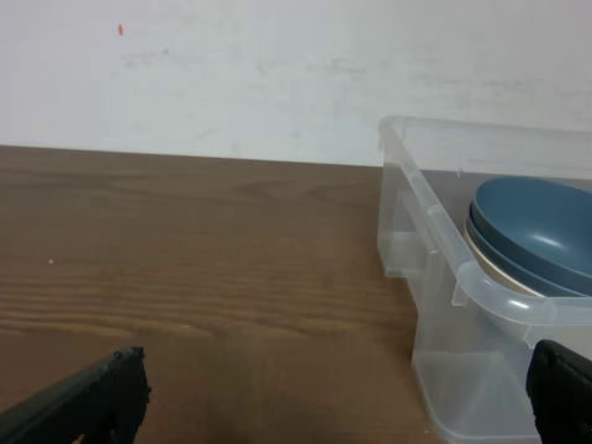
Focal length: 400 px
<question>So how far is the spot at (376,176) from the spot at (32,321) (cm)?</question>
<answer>44.9 cm.</answer>
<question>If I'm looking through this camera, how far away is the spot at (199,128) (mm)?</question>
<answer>600 mm.</answer>
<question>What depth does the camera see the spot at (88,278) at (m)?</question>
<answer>0.371 m.</answer>
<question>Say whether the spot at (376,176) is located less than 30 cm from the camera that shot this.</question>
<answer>No.</answer>
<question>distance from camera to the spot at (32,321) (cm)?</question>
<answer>32.4 cm.</answer>
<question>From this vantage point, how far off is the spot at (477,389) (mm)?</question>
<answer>219 mm.</answer>
